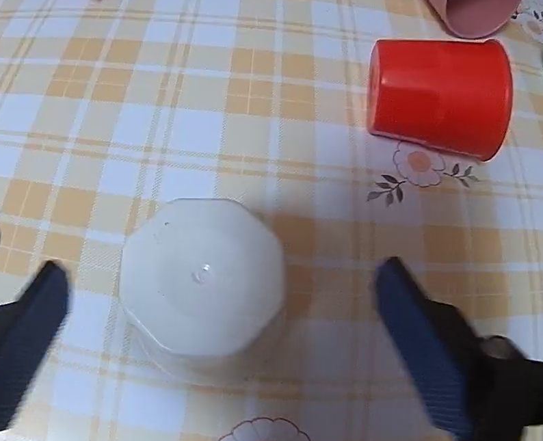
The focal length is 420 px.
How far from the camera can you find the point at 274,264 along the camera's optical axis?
0.397 feet

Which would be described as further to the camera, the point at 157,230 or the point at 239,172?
the point at 239,172

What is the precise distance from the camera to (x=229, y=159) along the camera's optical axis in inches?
8.12

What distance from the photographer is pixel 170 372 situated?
0.544 feet

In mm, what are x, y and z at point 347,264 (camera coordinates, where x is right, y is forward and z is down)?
(35, 193, 21)

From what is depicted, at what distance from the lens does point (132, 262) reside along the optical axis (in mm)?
118

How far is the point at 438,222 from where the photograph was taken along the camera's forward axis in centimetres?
20.6

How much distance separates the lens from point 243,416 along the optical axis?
0.16 m

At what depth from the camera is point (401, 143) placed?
0.22m

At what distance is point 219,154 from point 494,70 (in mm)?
142

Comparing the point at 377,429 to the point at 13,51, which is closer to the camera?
the point at 377,429

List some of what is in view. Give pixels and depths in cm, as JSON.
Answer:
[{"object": "white faceted cup", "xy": [202, 284], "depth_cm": 11.7}, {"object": "checked tablecloth", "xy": [86, 116], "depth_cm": 20.6}]

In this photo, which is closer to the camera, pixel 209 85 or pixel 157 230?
pixel 157 230

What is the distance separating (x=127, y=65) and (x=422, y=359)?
0.21m

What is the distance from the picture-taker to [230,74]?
0.23m

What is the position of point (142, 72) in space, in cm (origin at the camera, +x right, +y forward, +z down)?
(-7.3, 22.1, -8.3)

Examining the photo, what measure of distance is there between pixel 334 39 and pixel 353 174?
0.313 feet

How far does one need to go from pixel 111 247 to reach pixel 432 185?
0.16 meters
